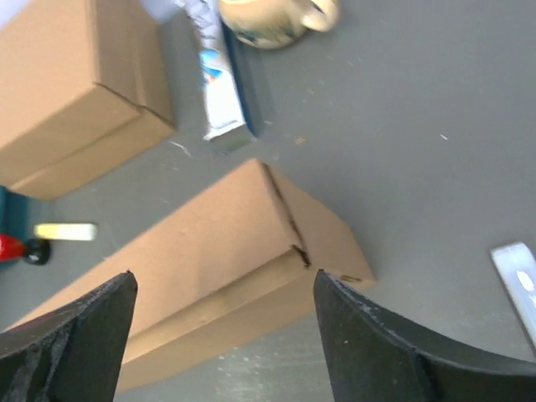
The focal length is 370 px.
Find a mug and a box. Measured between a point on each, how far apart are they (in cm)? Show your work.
Mug: pixel (266, 24), depth ≈ 35.6 cm
Box: pixel (67, 90), depth ≈ 39.2 cm
Gap across the image ≈ 21.6 cm
Depth gap = 39.2 - 35.6 = 3.6 cm
Total distance = sqrt(gap across the image^2 + depth gap^2) = sqrt(21.6^2 + 3.6^2) = 21.9 cm
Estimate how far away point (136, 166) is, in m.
0.497
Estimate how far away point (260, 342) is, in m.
0.370
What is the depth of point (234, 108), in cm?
38.4
